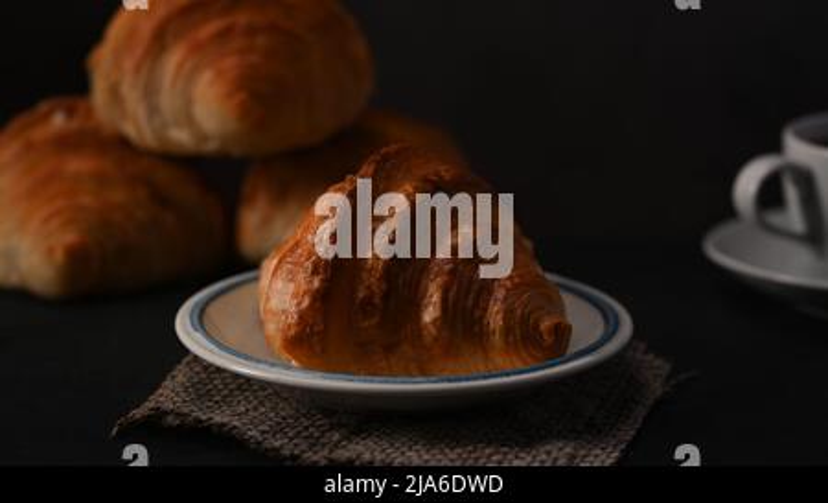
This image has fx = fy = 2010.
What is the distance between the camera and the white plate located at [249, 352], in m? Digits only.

0.850

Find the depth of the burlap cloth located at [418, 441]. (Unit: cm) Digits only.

81.9

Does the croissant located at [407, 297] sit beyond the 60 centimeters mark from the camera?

yes

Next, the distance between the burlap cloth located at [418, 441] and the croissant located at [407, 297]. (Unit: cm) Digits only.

5.9

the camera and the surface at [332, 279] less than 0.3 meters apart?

no

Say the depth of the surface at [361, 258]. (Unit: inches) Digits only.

32.6

